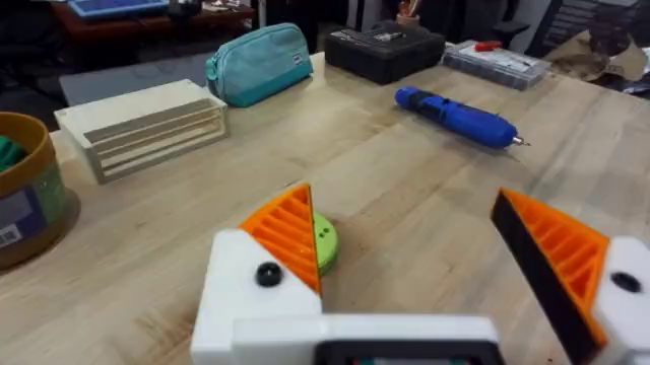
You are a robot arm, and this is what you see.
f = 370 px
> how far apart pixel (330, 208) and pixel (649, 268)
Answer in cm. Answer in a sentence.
They're about 31.7 cm apart.
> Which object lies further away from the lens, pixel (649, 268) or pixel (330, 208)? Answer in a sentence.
I think pixel (330, 208).
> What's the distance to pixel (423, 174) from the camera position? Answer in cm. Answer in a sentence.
Pixel (423, 174) sits about 49.9 cm away.
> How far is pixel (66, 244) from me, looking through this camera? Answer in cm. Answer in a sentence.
Its depth is about 36.5 cm.
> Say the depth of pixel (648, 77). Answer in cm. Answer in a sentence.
It's about 117.5 cm away.
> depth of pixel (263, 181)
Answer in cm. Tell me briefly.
Somewhere near 46.5 cm.
